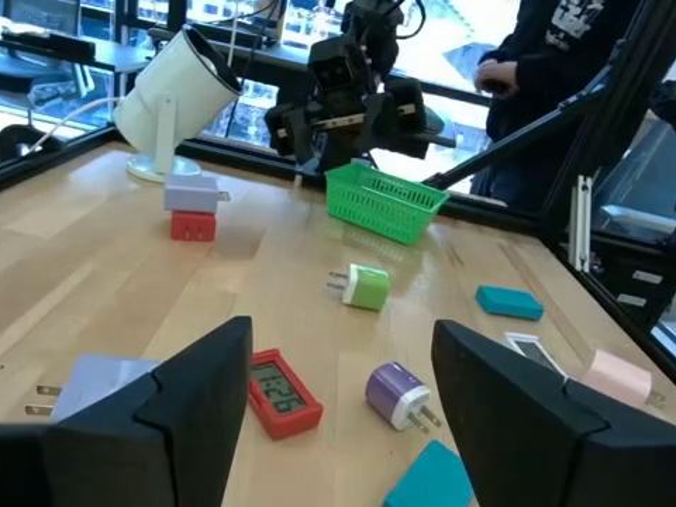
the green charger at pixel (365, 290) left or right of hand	right
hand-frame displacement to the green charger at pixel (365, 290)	right: 5.1 cm, down: 11.9 cm and forward: 29.4 cm
